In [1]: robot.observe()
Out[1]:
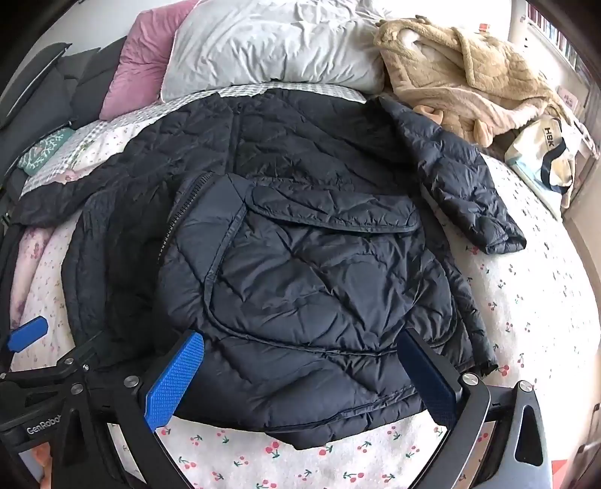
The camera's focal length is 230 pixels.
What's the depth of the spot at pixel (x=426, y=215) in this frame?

about 28.2 cm

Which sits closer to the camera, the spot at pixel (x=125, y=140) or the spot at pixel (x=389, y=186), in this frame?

the spot at pixel (x=389, y=186)

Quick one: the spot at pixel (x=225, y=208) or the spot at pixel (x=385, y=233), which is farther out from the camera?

the spot at pixel (x=385, y=233)

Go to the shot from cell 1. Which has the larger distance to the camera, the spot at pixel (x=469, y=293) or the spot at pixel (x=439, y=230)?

the spot at pixel (x=439, y=230)

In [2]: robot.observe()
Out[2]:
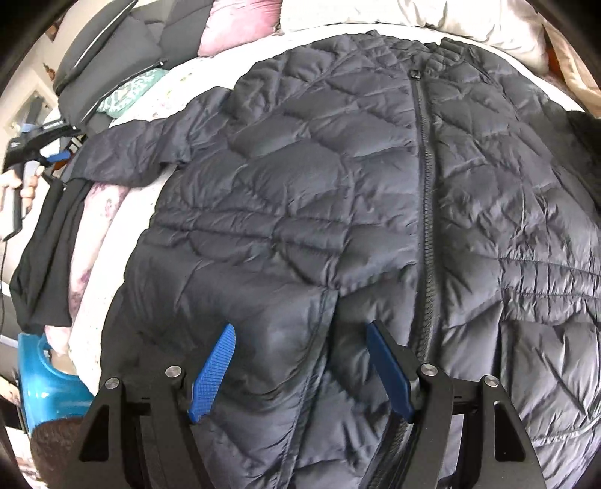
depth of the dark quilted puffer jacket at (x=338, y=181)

about 16.6 cm

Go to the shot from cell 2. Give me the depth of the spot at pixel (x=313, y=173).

about 17.2 cm

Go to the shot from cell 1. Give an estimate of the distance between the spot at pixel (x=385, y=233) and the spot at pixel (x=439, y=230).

about 9.5 cm

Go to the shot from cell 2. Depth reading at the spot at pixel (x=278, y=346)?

about 12.0 cm

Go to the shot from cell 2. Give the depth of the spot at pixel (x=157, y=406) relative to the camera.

about 5.0 cm

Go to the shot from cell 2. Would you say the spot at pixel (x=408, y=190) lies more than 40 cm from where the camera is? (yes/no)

no

